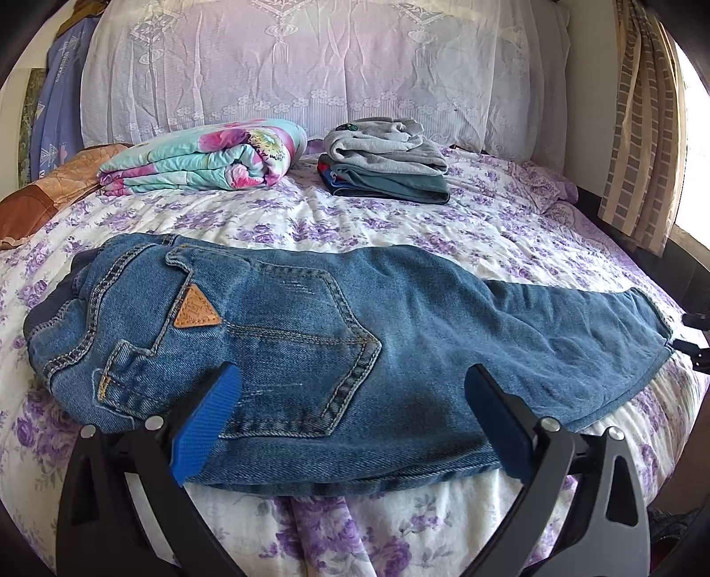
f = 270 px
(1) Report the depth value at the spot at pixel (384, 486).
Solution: 8.6cm
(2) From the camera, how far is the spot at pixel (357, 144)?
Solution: 46.1cm
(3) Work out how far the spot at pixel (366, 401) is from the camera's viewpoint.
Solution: 9.9cm
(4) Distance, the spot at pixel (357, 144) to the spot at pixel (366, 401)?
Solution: 48.2cm
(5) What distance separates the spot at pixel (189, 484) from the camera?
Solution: 7.1cm
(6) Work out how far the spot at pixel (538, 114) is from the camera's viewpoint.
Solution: 68.8cm
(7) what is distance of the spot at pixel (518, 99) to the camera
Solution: 65.2cm
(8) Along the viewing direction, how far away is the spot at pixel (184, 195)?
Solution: 37.8cm
